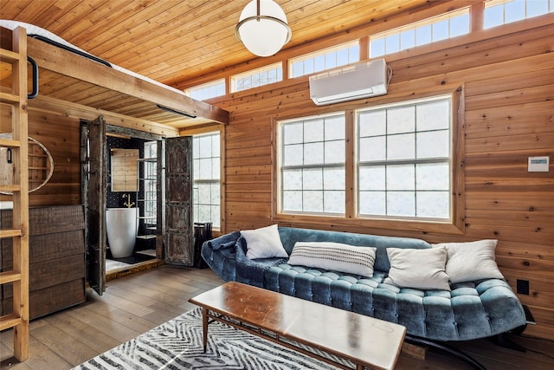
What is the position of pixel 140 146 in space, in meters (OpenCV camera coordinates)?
(-2.77, -0.77, 5.51)

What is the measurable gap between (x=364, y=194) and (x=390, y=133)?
0.78 meters

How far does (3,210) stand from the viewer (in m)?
2.34

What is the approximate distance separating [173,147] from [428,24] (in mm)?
3782

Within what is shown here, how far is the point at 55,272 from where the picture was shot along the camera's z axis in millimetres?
2707

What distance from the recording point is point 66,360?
198cm

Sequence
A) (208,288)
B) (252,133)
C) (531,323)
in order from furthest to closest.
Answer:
(252,133), (208,288), (531,323)

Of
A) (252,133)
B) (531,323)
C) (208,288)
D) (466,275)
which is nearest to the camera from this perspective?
(531,323)

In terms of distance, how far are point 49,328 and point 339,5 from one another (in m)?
4.16

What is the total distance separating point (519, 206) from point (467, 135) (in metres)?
0.78

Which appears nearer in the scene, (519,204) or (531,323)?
(531,323)

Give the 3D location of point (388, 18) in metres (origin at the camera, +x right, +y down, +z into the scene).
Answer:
(1.25, -1.87, 3.06)

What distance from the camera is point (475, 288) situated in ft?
6.98

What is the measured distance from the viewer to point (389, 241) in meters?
2.84

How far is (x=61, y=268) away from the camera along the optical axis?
108 inches

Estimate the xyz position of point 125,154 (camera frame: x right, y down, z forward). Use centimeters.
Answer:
(-303, -61, 544)

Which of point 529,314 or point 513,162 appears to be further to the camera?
point 513,162

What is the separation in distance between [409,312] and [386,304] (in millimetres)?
159

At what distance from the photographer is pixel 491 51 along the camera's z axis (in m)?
2.59

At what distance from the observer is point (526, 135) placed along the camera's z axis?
2.43 m

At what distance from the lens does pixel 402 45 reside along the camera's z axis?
3.05 m

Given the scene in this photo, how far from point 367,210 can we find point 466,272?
1202mm

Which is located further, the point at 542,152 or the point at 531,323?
the point at 542,152
